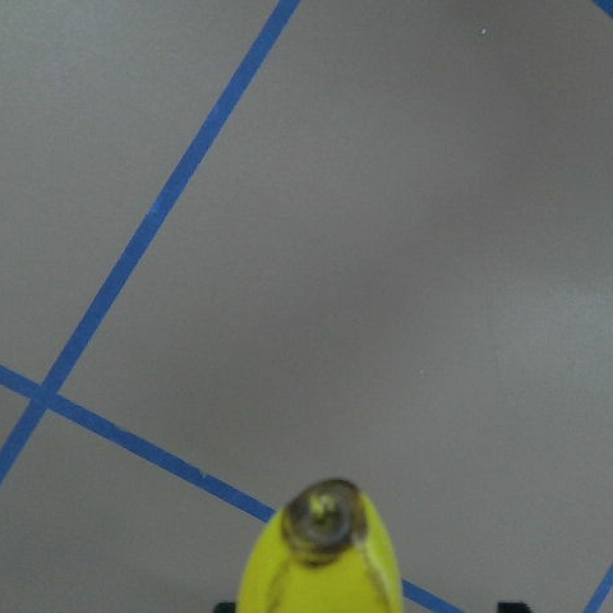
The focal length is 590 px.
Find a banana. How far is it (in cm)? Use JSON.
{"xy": [322, 558], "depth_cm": 14.8}
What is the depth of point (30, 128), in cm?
32.3
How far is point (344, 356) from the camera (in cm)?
37.0
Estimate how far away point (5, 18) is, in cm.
31.6
